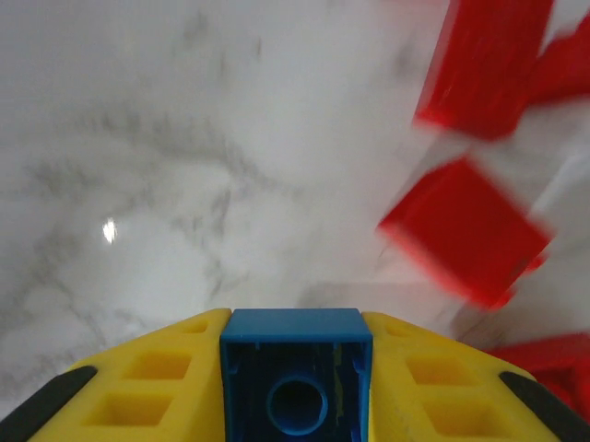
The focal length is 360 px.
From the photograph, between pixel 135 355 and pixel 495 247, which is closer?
pixel 135 355

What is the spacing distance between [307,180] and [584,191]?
0.111 meters

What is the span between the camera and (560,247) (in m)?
0.142

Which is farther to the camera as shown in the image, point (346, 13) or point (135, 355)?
point (346, 13)

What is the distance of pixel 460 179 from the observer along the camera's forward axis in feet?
0.364

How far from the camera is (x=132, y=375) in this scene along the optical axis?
68 mm

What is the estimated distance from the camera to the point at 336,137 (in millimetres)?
143

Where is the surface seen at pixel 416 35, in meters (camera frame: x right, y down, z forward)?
(0.049, -0.074, 0.144)

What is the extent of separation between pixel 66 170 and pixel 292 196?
0.090 m

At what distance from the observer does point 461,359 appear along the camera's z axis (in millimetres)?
68

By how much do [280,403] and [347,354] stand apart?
0.063 ft

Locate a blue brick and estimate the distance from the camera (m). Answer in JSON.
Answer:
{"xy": [297, 369], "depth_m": 0.077}

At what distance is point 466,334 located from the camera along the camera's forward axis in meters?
0.140

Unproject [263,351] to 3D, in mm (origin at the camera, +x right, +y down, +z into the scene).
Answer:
(-7, 29, 80)

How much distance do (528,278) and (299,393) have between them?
110mm

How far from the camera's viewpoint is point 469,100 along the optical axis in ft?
0.398

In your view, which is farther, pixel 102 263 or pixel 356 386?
pixel 102 263

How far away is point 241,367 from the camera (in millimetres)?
80
